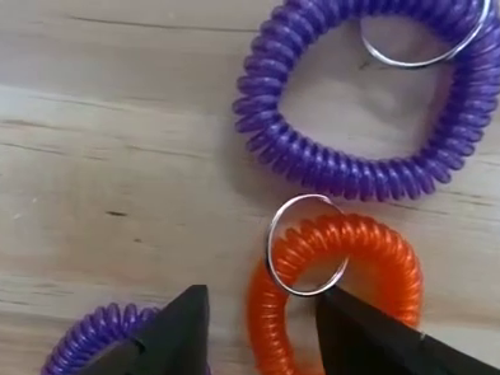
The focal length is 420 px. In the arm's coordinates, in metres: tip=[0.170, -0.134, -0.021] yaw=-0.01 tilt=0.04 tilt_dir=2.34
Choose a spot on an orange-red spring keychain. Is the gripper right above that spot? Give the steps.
Orange-red spring keychain: pixel (341, 235)
Going straight down, the gripper lands at: (266, 300)
Offset right in the image ≈ 0.017 m
Offset up in the image ≈ 0.020 m
Image right, in the arm's axes = (cos(yaw), sin(yaw)) = (cos(-0.01), sin(-0.01)) = (1.000, -0.010)
Image up, in the arm's axes = (-sin(yaw), cos(yaw)) = (0.010, 1.000)
Move = offset right × image right + offset up × image up = 0.017 × (1.000, -0.010) + 0.020 × (0.010, 1.000) = (0.017, 0.020) m
New position = tip + move = (0.170, -0.134) + (0.017, 0.020) = (0.187, -0.114) m
Length of the move = √(0.017² + 0.020²) = 0.026 m
Lined up (within 0.02 m)? 0.026 ≥ 0.02, so no
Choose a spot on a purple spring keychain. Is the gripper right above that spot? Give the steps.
Purple spring keychain: pixel (466, 20)
Going straight down, the gripper lands at: (266, 300)
Offset right in the image ≈ 0.038 m
Offset up in the image ≈ 0.066 m
Image right, in the arm's axes = (cos(yaw), sin(yaw)) = (cos(-0.01), sin(-0.01)) = (1.000, -0.010)
Image up, in the arm's axes = (-sin(yaw), cos(yaw)) = (0.010, 1.000)
Move = offset right × image right + offset up × image up = 0.038 × (1.000, -0.010) + 0.066 × (0.010, 1.000) = (0.039, 0.066) m
New position = tip + move = (0.170, -0.134) + (0.039, 0.066) = (0.209, -0.068) m
Length of the move = √(0.039² + 0.066²) = 0.077 m
Lined up (within 0.02 m)? 0.077 ≥ 0.02, so no
